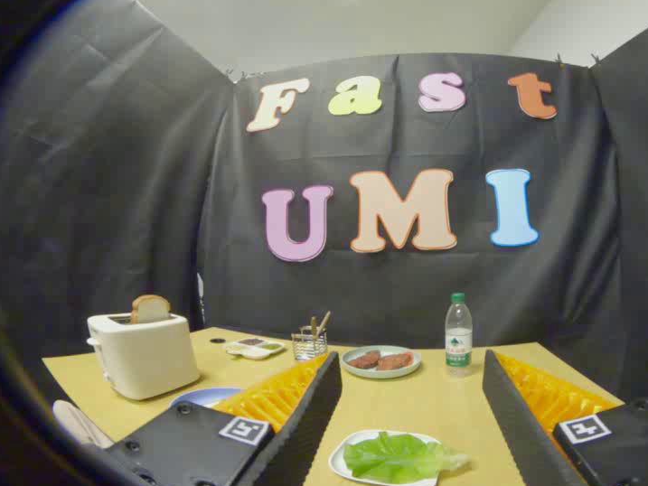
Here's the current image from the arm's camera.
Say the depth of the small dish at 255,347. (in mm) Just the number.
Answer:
868
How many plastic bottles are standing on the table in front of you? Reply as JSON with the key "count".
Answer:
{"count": 1}
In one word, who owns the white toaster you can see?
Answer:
Unknown
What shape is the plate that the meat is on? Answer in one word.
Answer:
Round
